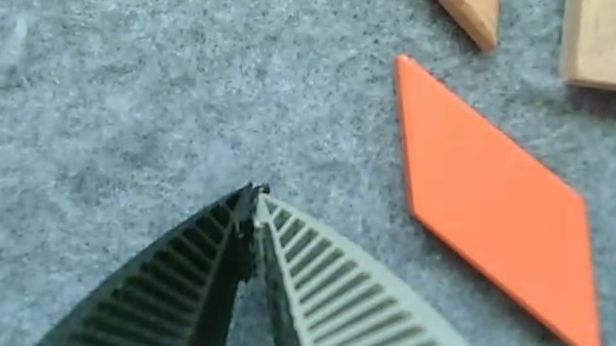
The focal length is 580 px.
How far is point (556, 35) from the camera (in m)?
0.13
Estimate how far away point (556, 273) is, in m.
0.12
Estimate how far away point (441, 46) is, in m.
0.13
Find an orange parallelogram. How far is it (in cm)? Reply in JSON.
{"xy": [478, 189], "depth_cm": 12.1}
